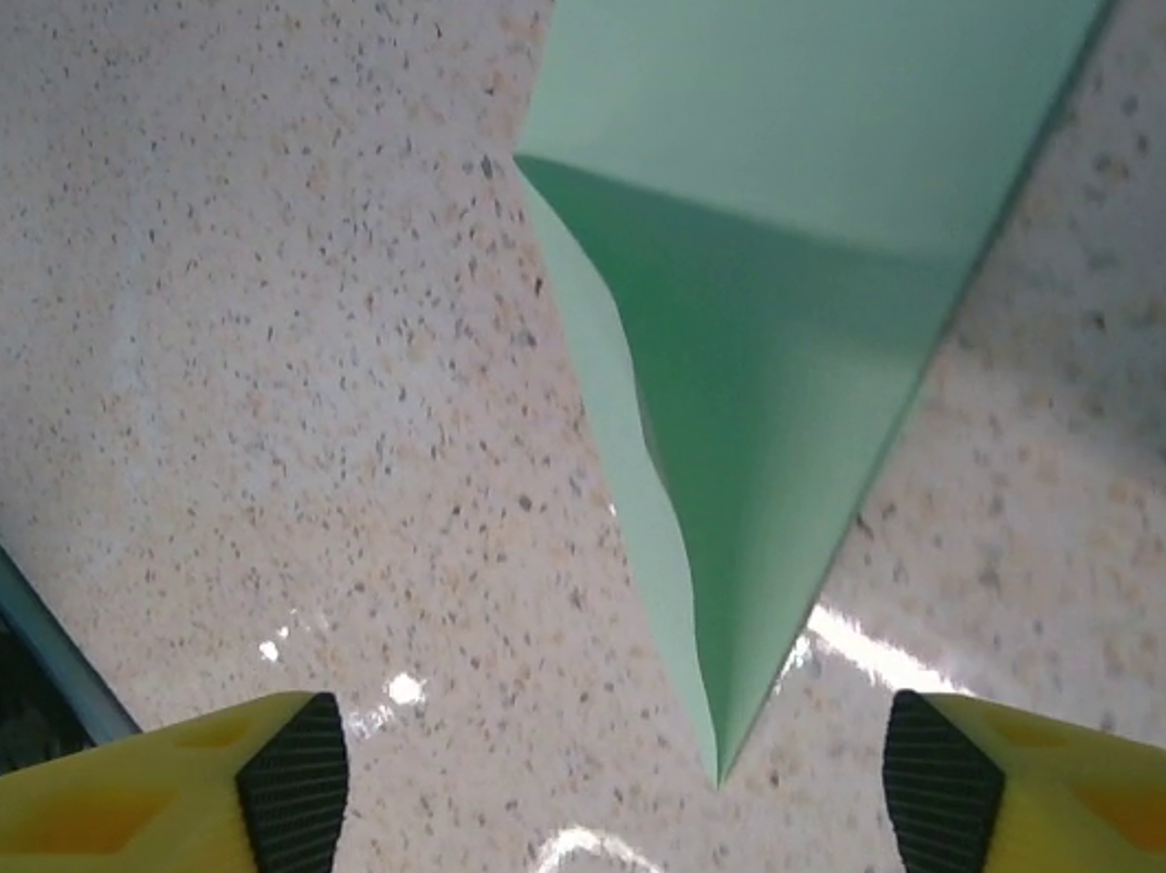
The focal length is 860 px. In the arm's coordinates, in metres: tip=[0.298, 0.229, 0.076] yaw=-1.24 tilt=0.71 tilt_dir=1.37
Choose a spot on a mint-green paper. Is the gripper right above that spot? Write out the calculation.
Mint-green paper: at (804, 75)
Where the gripper would land: (855, 574)
Gap right in the image ≈ -0.010 m
Gap up in the image ≈ 0.085 m
Image right, in the arm's axes = (cos(yaw), sin(yaw)) = (cos(-1.24), sin(-1.24)) = (0.325, -0.946)
Image up, in the arm's axes = (-sin(yaw), cos(yaw)) = (0.946, 0.325)
Move = gap right * image right + gap up * image up = -0.010 * (0.325, -0.946) + 0.085 * (0.946, 0.325) = (0.077, 0.037) m
New position = tip + move = (0.298, 0.229) + (0.077, 0.037) = (0.375, 0.266) m
Distance to move = sqrt(0.077^2 + 0.037^2) = 0.085 m
Lined up (within 0.02 m)? 0.085 >= 0.02, so no
